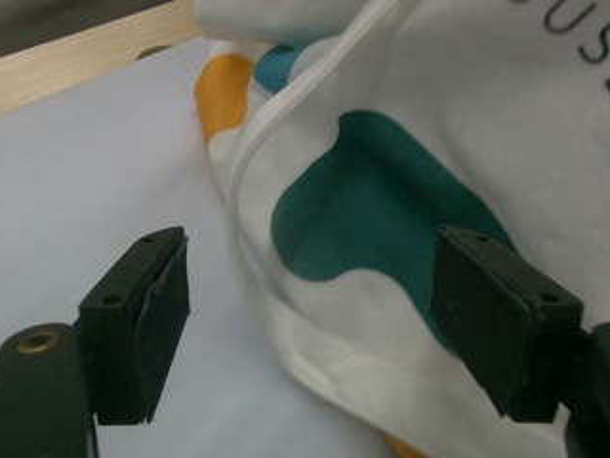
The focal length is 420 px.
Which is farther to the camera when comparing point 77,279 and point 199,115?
point 199,115

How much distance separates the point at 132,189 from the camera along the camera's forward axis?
23.7 cm

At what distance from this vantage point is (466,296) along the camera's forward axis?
91 mm

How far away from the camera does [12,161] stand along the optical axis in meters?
0.237

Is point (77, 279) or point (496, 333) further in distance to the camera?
point (77, 279)

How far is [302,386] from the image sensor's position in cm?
18.7

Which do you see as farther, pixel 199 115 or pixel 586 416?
pixel 199 115

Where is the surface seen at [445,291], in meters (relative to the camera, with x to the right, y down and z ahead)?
(0.033, 0.015, 0.100)

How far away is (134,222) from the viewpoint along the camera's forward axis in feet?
0.735

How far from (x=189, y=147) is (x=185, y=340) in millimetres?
128

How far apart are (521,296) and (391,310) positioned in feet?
0.324

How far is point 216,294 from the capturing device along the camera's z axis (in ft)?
0.677

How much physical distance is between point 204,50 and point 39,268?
0.215 metres

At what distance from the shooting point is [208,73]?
252mm

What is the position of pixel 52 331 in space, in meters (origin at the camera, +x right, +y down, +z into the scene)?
(-0.042, 0.017, 0.065)

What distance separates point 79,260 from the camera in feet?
0.676
